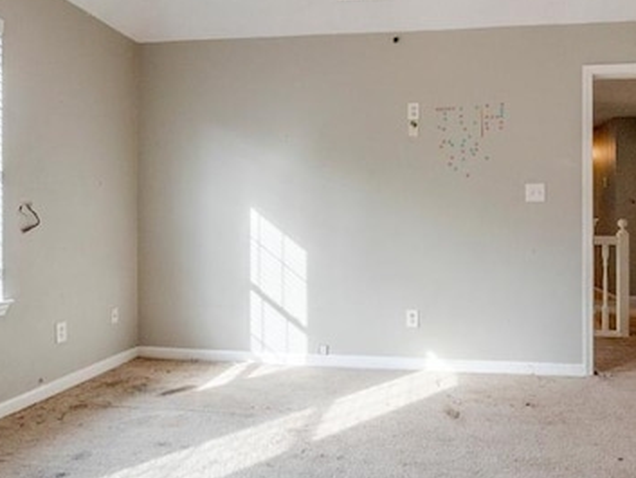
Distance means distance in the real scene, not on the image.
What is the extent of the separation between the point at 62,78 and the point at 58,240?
0.97m

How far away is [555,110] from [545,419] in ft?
6.52

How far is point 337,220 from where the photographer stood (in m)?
3.56

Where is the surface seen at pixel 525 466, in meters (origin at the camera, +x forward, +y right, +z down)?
(1.98, 0.87, 0.95)

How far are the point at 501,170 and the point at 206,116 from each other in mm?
2152

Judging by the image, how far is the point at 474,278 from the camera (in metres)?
3.34

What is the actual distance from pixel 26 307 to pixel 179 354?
1.19 meters

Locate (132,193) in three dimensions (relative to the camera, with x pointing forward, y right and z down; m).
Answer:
(3.84, -1.34, -0.32)

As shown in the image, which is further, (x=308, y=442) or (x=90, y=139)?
(x=90, y=139)

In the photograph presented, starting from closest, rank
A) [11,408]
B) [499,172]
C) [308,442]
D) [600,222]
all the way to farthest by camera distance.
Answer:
[308,442] < [11,408] < [499,172] < [600,222]

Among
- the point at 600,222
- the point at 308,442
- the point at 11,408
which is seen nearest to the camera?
the point at 308,442

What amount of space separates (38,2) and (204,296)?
6.73ft

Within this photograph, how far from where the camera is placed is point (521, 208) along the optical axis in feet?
10.7

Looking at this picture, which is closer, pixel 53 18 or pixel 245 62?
pixel 53 18

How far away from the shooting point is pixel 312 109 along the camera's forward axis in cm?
361

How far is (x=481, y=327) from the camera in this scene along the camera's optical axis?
3321mm

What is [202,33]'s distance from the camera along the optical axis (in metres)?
3.74

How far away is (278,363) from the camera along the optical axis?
3.64 meters

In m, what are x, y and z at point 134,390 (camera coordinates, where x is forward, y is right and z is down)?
(3.14, -1.10, 0.93)

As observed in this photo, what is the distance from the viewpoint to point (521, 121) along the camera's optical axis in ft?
10.7

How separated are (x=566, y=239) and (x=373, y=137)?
148 cm

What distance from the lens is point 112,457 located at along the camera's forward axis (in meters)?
2.24

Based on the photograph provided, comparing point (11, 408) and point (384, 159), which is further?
point (384, 159)
